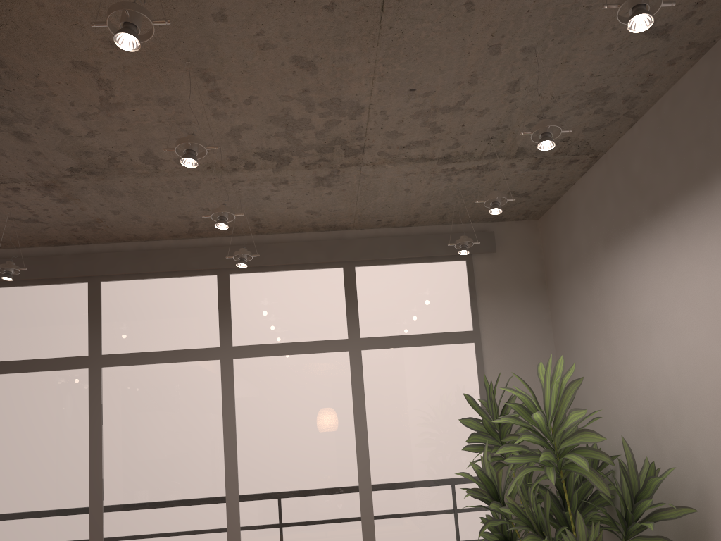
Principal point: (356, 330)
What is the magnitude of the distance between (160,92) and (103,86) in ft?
0.83

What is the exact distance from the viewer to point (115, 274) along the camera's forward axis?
16.3 feet

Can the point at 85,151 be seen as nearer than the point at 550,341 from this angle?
Yes

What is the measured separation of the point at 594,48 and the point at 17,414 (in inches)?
181

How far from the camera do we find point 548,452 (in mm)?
3234

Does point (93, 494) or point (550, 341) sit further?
point (550, 341)

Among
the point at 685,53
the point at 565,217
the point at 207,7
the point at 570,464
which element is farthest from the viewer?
the point at 565,217

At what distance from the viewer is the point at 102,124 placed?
3165 mm

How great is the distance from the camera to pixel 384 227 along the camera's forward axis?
5.13m

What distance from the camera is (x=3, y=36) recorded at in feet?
8.03

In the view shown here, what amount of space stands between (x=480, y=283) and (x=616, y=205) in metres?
1.43

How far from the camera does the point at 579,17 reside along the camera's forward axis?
8.51ft

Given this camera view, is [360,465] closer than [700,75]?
No

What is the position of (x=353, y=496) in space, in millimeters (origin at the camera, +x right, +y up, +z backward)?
(-18, -1275, -4794)

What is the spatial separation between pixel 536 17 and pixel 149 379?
3693mm

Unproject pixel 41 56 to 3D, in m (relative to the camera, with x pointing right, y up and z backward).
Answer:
(-1.31, 1.14, -2.59)

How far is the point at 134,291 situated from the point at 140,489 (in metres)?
1.54

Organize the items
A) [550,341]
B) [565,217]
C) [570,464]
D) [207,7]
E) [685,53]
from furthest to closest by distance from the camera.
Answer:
1. [550,341]
2. [565,217]
3. [570,464]
4. [685,53]
5. [207,7]

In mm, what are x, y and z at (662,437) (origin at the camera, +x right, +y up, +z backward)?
(1738, -605, -3519)

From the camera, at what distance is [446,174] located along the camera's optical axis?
13.5ft

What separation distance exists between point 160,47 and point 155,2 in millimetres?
278

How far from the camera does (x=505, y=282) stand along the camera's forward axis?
5.13m

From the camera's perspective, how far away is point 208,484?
476cm
